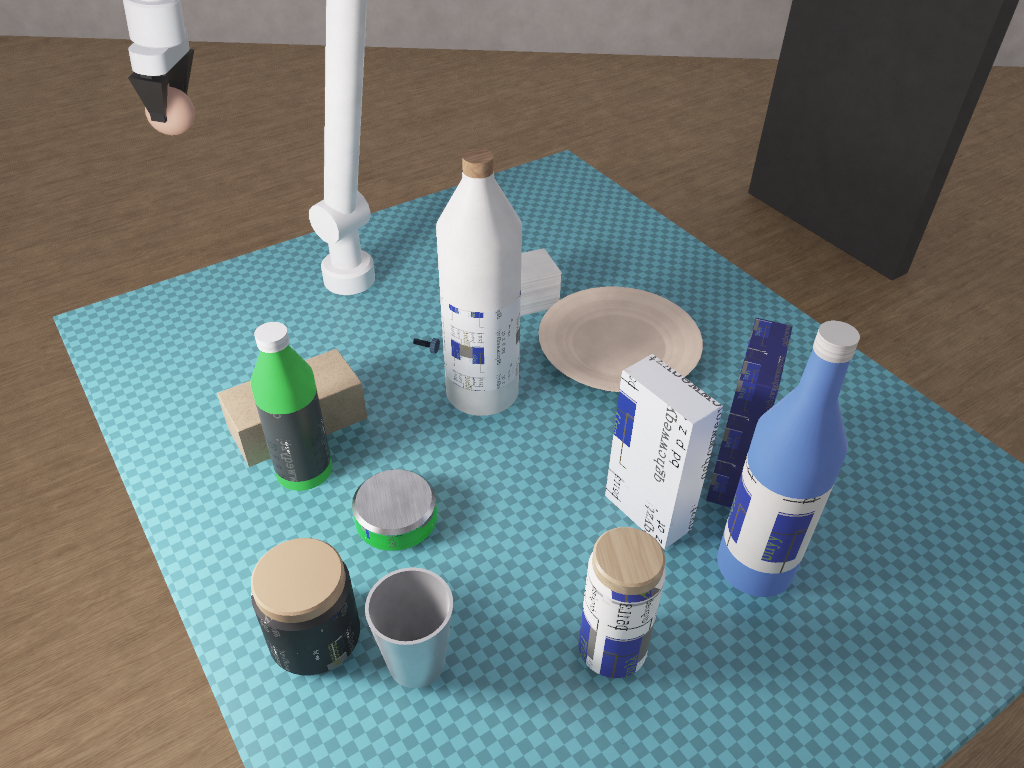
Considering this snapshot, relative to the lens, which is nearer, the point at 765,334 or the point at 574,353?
the point at 765,334

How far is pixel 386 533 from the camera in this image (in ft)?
2.70

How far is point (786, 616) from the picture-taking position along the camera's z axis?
0.80 metres

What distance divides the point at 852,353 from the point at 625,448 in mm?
259

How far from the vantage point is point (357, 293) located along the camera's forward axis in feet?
3.77

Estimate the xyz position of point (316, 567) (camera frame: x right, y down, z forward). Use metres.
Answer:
(-0.166, 0.156, 0.714)

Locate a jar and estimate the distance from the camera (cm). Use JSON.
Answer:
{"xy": [305, 606], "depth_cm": 68.6}

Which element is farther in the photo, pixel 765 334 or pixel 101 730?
pixel 101 730

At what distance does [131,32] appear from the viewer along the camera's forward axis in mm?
1110

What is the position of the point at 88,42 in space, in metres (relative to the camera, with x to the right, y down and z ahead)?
(-1.720, -1.387, 3.412)

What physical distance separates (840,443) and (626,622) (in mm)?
228

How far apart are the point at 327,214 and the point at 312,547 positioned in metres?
0.49

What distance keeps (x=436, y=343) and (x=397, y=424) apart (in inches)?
5.24

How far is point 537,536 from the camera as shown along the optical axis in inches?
33.96

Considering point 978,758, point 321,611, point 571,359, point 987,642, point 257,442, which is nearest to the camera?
point 321,611

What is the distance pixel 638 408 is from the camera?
2.563 ft

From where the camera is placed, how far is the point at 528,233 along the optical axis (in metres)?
1.27

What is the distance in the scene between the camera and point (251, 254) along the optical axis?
1220mm
